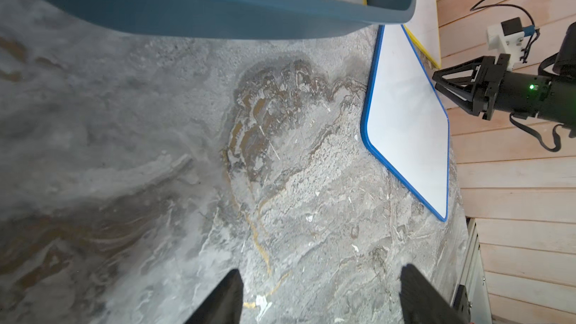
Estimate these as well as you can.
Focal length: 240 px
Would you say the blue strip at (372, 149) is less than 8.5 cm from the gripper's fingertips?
no
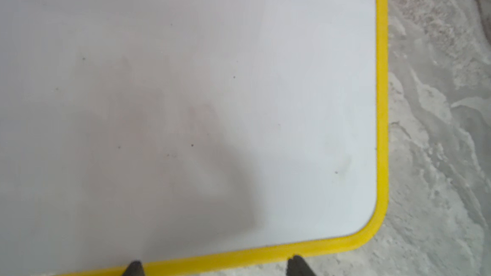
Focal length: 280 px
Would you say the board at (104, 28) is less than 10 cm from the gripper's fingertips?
yes
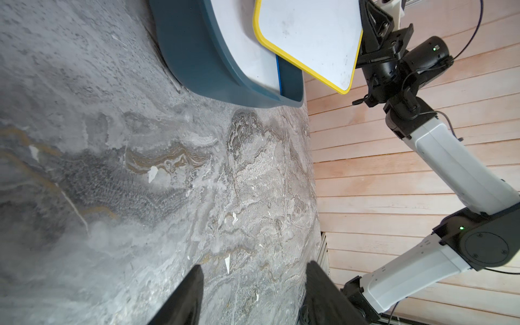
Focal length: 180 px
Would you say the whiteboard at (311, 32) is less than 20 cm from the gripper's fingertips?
no
